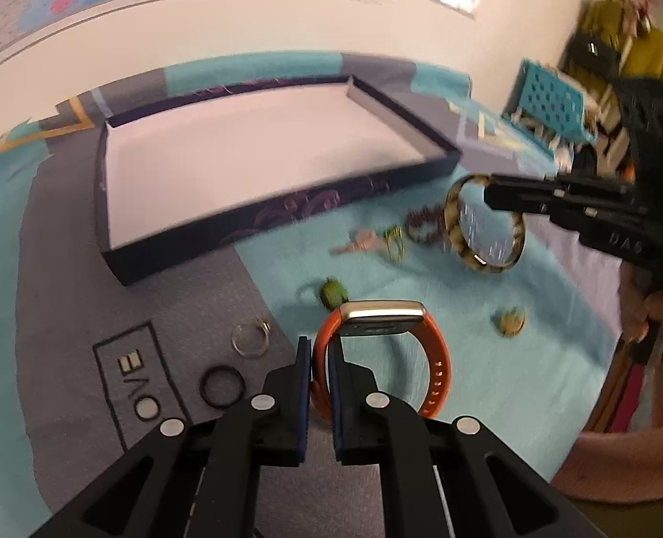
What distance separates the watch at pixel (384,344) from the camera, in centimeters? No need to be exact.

It's 15 cm away.

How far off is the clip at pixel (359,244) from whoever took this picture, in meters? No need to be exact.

Its depth is about 0.19 m.

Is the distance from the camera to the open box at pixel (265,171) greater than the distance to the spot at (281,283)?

yes

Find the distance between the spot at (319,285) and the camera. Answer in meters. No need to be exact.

That's 0.17 m.

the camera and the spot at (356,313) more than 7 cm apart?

yes

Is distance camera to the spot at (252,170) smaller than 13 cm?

no

